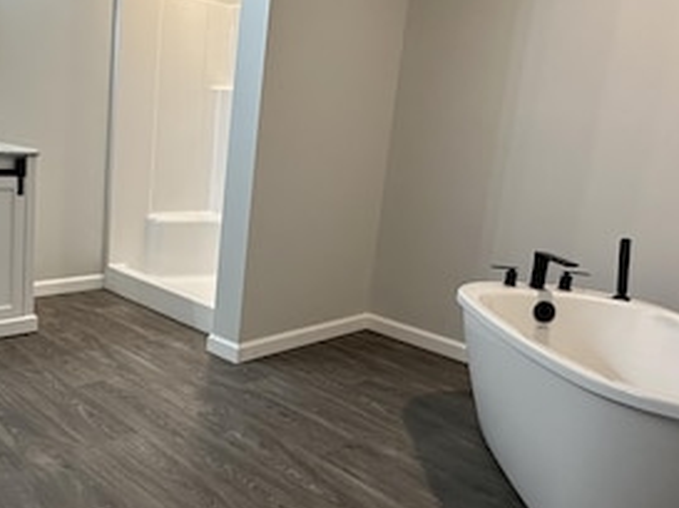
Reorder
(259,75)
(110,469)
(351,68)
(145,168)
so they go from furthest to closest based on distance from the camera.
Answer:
(145,168) → (351,68) → (259,75) → (110,469)

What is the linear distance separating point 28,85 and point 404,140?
2.15 metres

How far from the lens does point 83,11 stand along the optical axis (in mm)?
3422

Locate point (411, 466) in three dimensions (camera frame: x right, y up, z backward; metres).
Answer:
(0.22, -0.74, -2.27)

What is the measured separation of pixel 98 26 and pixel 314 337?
2.24 m

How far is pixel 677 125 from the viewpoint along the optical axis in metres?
2.89

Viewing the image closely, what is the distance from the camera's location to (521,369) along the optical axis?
1.99 metres

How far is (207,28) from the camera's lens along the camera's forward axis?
4029 mm

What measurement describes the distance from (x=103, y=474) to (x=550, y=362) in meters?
1.37

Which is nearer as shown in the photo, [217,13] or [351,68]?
[351,68]

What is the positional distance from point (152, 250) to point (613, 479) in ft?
9.49

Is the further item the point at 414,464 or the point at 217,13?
the point at 217,13

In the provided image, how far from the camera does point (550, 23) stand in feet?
10.3

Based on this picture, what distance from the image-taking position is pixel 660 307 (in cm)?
269

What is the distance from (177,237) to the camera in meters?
3.87

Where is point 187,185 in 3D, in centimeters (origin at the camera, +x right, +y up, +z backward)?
(-108, 47, -411)

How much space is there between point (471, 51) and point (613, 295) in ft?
4.64

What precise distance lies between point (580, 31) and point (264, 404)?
7.22 ft

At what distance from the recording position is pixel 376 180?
3.62 meters

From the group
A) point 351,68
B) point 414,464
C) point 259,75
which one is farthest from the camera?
point 351,68

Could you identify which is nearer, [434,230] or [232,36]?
[434,230]

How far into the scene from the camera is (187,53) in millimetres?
3952

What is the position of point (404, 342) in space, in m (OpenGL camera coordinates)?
(0.31, -0.50, -3.64)
